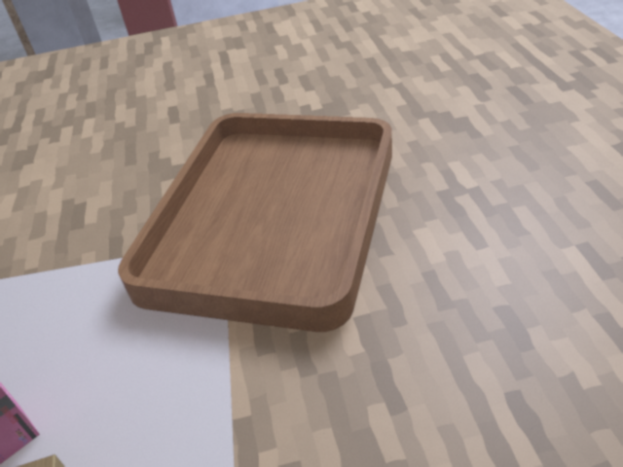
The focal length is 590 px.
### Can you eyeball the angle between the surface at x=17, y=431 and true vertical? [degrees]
0

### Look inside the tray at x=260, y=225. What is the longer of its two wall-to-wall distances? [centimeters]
25.7

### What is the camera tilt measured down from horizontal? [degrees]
42

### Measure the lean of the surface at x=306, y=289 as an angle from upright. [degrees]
90

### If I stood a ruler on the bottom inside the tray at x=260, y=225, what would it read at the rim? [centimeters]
2.3

